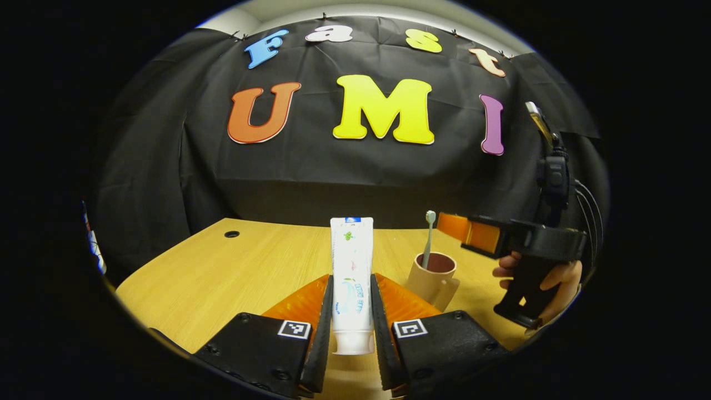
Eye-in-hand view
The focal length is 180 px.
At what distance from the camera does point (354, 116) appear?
That's 51.8 centimetres.

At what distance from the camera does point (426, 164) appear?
That's 54.8 centimetres.

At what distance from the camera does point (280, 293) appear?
That's 26.0 centimetres.

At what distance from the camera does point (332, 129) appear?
That's 52.9 centimetres.

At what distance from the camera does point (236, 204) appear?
That's 56.6 centimetres.

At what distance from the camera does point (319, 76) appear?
That's 48.4 centimetres.

